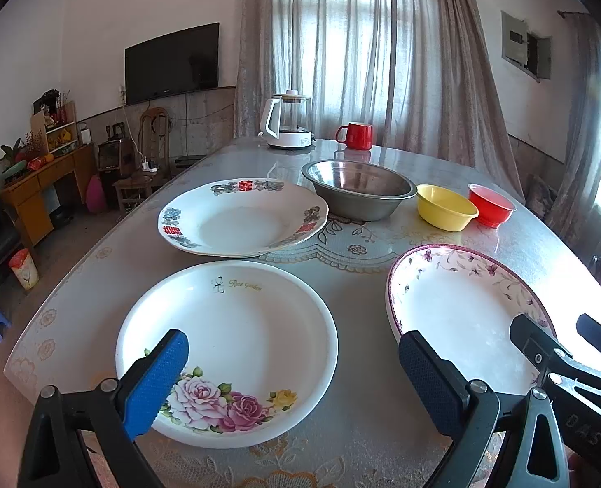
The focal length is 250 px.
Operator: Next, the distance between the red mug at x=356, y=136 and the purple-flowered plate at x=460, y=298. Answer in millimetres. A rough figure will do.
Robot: Approx. 656 millimeters.
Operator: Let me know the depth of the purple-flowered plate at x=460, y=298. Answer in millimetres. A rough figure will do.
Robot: Approx. 220 millimeters.
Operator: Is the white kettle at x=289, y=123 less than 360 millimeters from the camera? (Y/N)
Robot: N.
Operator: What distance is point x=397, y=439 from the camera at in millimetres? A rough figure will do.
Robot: Approx. 116 millimeters.
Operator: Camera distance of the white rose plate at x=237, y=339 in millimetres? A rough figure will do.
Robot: Approx. 172 millimeters.
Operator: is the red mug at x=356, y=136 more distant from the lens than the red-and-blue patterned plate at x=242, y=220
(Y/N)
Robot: Y.
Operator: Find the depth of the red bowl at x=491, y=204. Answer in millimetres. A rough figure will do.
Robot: Approx. 356 millimeters.
